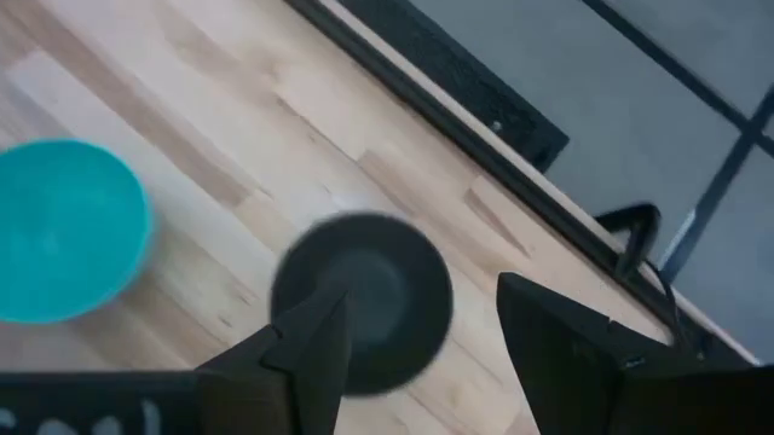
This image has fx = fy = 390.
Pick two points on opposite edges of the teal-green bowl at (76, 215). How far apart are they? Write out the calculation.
Actual size ≈ 14.5 cm
Edge pixels: (76, 140), (76, 314)
Size in the image = 314 - 140 = 174 px
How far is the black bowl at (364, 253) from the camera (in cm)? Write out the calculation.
Actual size ≈ 15.1 cm
Edge pixels: (306, 234), (429, 360)
Size in the image = √((429 - 306)² + (360 - 234)²) = 176 px
Depth = focal length · actual size / size in the image = 390 · 15.1 / 176 = 33.5 cm
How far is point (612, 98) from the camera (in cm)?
157.2
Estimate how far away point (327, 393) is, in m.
0.08
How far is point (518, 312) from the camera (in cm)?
9.0
